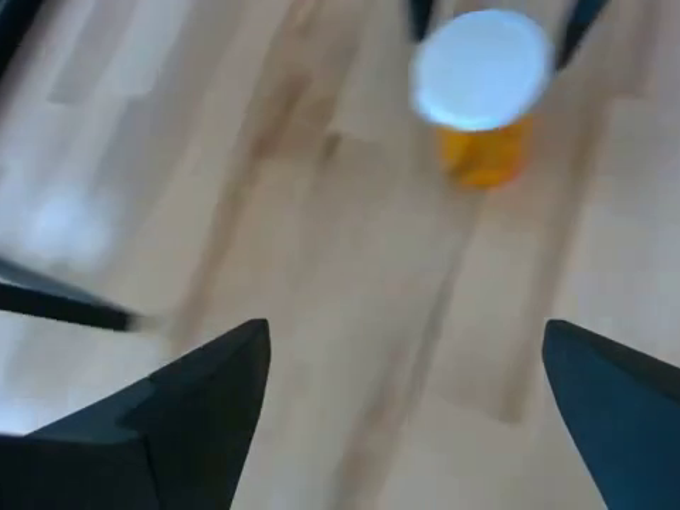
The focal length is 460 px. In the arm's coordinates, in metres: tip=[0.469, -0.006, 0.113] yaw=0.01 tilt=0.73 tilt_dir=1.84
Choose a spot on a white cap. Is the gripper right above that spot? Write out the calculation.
White cap: pixel (480, 71)
Going straight down, the gripper lands at: (443, 379)
Offset right in the image ≈ 0.025 m
Offset up in the image ≈ 0.096 m
Image right, in the arm's axes = (cos(yaw), sin(yaw)) = (cos(0.01), sin(0.01)) = (1.000, 0.010)
Image up, in the arm's axes = (-sin(yaw), cos(yaw)) = (-0.010, 1.000)
Move = offset right * image right + offset up * image up = 0.025 * (1.000, 0.010) + 0.096 * (-0.010, 1.000) = (0.024, 0.096) m
Goal = tip + move = (0.469, -0.006) + (0.024, 0.096) = (0.493, 0.090) m
Length of the move = sqrt(0.024^2 + 0.096^2) = 0.099 m
Lined up (within 0.02 m)? 0.099 >= 0.02, so no
